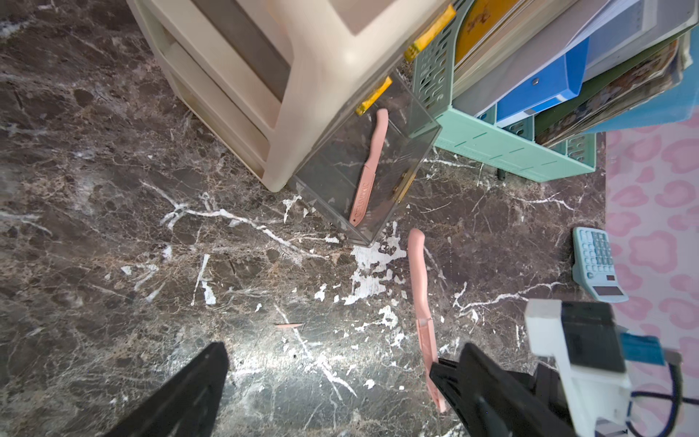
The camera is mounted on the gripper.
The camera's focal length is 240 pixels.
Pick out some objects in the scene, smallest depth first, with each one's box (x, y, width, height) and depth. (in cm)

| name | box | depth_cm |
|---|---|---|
| blue box | [496, 38, 93, 89] | 27.9 |
| mint green plastic basket | [413, 0, 183, 182] | 38.4 |
| light blue calculator | [573, 227, 56, 76] | 51.6 |

